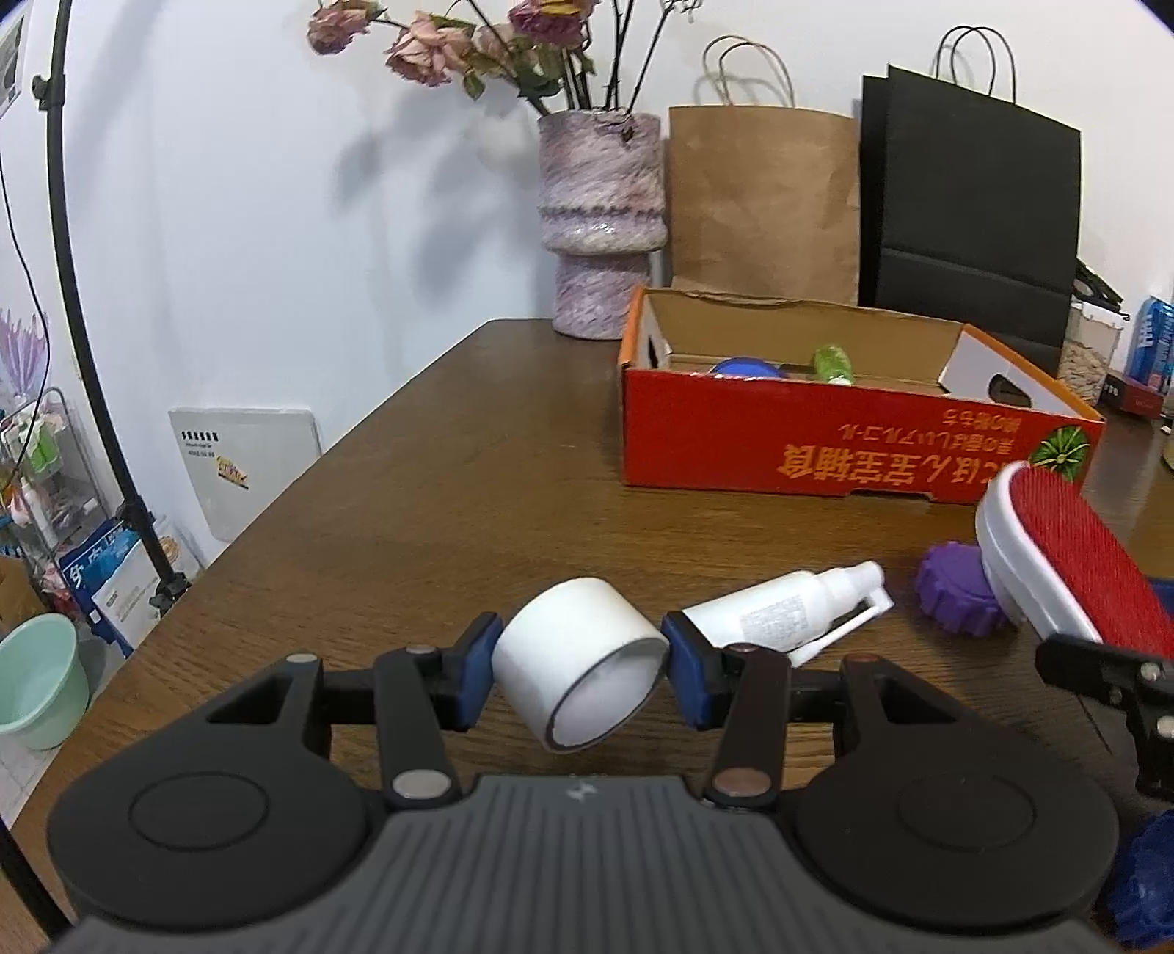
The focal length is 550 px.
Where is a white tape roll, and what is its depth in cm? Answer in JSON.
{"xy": [577, 660], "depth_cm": 12.0}
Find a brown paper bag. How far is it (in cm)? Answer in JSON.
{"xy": [764, 183], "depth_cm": 47.6}
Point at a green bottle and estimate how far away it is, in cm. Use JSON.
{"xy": [833, 369], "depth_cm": 39.9}
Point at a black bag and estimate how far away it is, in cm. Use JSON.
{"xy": [968, 180], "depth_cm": 37.9}
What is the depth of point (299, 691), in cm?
7.9
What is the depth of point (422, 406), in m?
0.413
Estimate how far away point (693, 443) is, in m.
0.285
